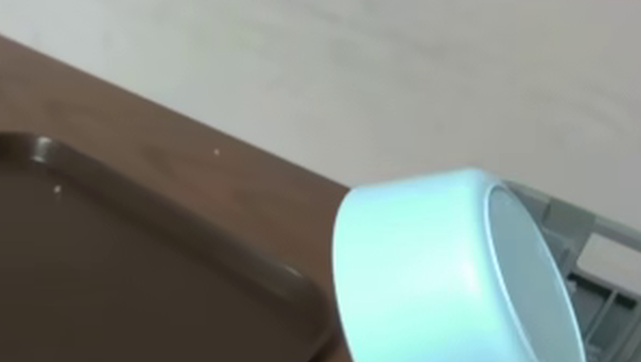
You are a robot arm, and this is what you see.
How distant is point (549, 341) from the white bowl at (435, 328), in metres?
About 0.046m
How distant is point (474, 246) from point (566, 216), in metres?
About 0.277m
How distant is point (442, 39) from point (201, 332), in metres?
About 0.328m
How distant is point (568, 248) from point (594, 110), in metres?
About 0.142m
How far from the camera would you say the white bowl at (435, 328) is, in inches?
About 8.5in
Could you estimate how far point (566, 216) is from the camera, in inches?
About 18.8in
